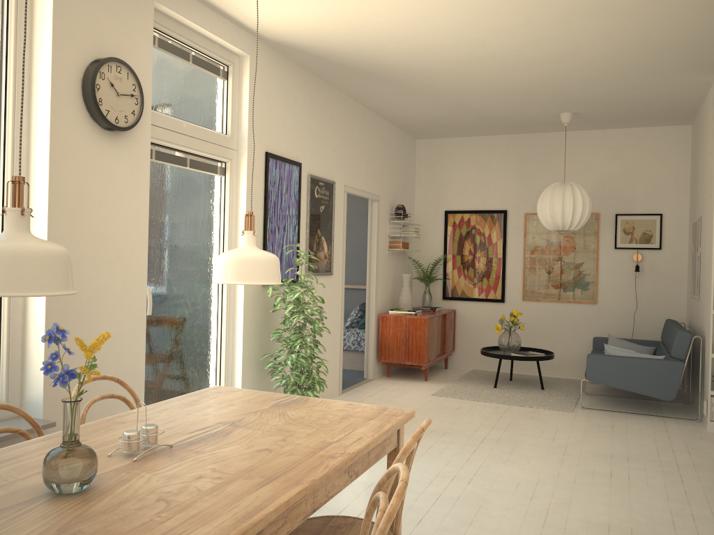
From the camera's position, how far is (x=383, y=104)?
20.6 ft

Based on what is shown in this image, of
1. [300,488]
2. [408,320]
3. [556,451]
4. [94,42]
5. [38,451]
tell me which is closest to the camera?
[300,488]

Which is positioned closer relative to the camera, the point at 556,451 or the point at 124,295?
the point at 124,295

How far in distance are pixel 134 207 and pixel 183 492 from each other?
7.48 feet

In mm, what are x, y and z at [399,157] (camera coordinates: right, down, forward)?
(516, -1274, 7436)

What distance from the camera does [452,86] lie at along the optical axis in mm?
5573

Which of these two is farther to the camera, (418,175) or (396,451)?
(418,175)

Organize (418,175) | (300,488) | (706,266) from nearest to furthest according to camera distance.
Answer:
(300,488), (706,266), (418,175)

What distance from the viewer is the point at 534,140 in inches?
293

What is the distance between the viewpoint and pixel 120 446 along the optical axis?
5.81 ft

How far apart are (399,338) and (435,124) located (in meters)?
2.49

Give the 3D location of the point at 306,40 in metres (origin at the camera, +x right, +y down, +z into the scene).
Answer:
(-0.37, -1.62, 4.48)

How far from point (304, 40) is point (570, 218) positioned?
327 cm

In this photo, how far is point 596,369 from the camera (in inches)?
218

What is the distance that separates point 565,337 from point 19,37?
6281 mm

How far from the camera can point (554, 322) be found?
7.34m

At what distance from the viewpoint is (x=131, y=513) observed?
1.31 m

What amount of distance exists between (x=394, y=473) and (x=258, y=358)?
126 inches

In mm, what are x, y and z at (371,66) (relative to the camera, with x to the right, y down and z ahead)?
(123, -1607, 5054)

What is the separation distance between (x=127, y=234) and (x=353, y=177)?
3.15m

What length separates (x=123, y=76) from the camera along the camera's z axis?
3.20m

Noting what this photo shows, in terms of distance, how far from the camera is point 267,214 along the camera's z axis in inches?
182

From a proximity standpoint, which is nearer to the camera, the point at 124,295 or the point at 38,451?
the point at 38,451
